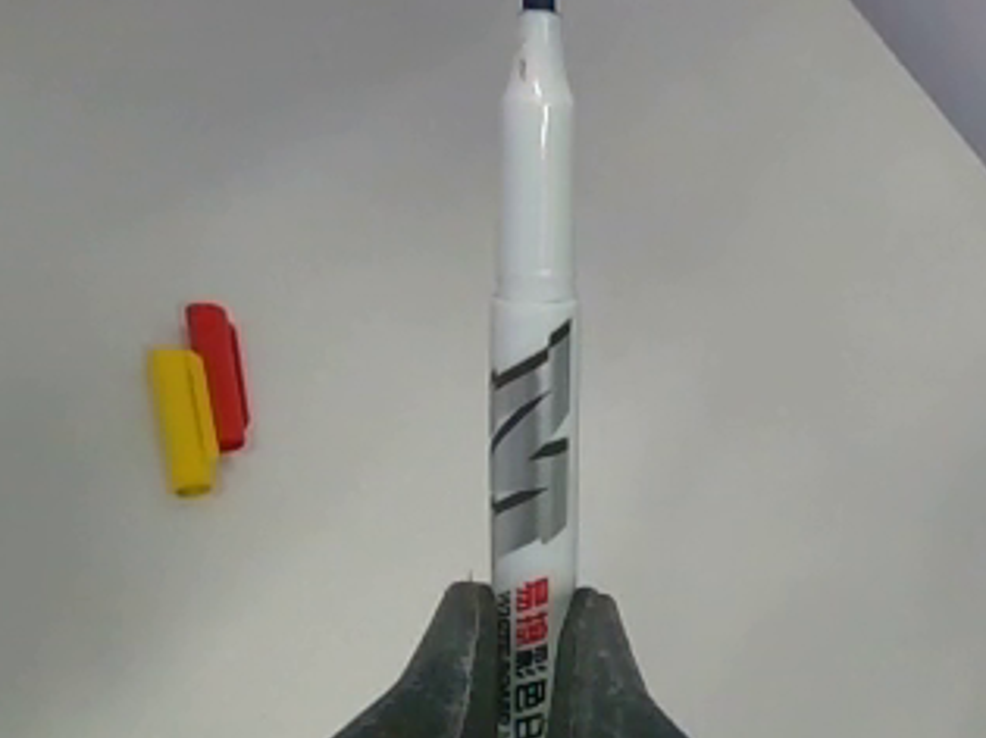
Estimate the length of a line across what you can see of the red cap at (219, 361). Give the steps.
Real span ≈ 4.2 cm
Endpoints: (200, 301), (244, 441)
Span in pixels = √((244 − 200)² + (441 − 301)²) = 147 px
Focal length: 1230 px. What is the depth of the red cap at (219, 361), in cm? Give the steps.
Distance from the camera = focal length × real span ÷ span in pixels = 1230 × 4.2 ÷ 147 = 35.1 cm
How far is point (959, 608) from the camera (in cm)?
46.6
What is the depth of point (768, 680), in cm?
40.5
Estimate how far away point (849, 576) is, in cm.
44.2
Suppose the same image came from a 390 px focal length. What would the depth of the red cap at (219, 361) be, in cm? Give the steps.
Distance from the camera = focal length × real span ÷ span in pixels = 390 × 4.2 ÷ 147 = 11.1 cm
